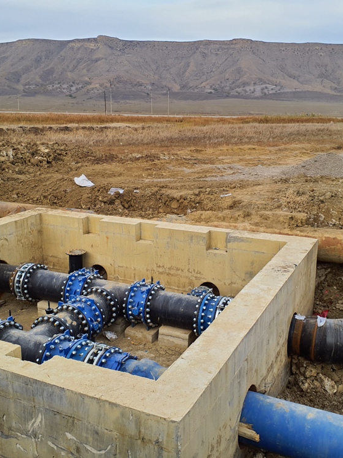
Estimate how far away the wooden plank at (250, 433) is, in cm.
515.2
